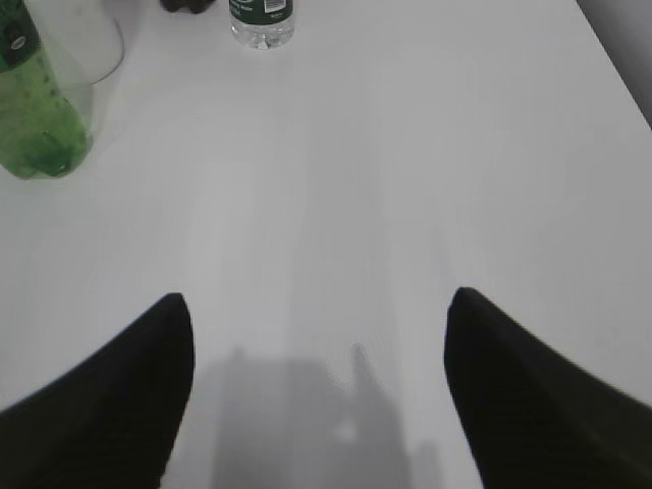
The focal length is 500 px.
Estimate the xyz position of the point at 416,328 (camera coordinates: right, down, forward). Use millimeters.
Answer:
(51, 59, 289)

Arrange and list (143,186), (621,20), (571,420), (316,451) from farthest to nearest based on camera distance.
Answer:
(621,20) → (143,186) → (316,451) → (571,420)

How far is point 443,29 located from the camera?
1.531 ft

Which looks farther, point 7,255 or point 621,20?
point 621,20

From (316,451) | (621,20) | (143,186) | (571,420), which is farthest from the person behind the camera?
(621,20)

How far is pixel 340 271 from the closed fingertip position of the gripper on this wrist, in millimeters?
188

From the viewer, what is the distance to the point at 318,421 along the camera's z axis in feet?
0.841

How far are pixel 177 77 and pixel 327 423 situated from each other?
0.297 meters

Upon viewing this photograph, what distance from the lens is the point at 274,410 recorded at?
25.9cm

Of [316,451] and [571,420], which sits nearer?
[571,420]

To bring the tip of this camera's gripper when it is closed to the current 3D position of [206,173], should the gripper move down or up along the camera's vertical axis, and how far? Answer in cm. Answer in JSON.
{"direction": "up", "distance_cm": 6.2}

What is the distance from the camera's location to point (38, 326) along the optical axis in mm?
280

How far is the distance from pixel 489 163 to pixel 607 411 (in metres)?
0.315

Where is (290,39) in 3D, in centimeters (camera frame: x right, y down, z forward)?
(-3.3, -16.7, 44.8)

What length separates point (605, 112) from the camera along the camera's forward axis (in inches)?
16.03

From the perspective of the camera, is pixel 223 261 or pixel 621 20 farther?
pixel 621 20

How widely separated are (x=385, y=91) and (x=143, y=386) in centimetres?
36.0

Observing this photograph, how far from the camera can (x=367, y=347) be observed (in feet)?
0.921

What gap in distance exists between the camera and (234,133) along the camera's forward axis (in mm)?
376

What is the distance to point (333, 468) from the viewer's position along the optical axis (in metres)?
0.244

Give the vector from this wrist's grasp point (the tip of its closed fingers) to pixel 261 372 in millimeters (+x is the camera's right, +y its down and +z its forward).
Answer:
(-35, 53, 149)

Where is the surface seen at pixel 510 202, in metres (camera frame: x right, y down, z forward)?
(0.126, -0.017, 0.347)

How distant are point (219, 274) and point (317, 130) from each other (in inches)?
5.53

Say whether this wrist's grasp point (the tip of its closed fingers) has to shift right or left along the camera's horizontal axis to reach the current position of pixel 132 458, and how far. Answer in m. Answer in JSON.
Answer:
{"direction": "left", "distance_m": 0.032}

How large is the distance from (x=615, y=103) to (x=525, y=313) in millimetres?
226

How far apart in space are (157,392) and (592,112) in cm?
41.4

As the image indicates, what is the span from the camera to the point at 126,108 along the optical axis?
15.21 inches
